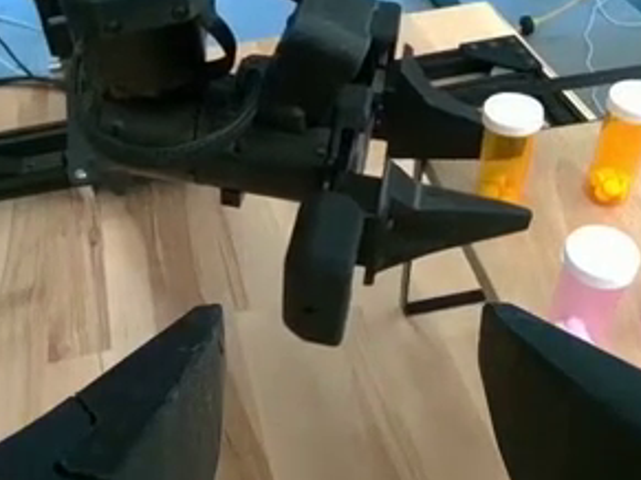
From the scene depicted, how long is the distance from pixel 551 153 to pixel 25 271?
39.2 cm

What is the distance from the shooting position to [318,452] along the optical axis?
441 millimetres

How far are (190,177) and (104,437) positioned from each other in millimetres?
286

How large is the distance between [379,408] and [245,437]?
0.087m

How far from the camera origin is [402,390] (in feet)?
1.540

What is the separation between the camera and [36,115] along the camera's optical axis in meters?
0.680

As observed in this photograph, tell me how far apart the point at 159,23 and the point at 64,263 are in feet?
1.046

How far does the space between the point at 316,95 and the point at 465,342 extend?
0.249 m

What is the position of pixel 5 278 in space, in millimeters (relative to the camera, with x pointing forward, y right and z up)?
(542, -242, -30)

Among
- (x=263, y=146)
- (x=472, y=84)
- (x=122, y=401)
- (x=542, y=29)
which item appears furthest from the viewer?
(x=542, y=29)

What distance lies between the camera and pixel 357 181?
12.32 inches

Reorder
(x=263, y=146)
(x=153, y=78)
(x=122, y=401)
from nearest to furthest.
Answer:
(x=122, y=401)
(x=153, y=78)
(x=263, y=146)

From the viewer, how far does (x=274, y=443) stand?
44.6cm

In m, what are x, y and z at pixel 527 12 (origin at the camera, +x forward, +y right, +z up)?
(2.435, 0.708, 0.782)

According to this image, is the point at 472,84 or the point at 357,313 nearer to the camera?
the point at 357,313

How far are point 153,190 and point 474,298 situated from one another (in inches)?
11.05

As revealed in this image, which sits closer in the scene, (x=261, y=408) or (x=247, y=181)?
(x=247, y=181)

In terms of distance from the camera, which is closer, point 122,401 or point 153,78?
point 122,401

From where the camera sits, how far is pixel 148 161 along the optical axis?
33.6 cm

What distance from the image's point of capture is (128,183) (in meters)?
0.612

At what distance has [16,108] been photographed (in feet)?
2.265

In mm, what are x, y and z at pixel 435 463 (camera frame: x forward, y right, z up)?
(436, 68, -134)

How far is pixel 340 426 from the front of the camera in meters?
0.454
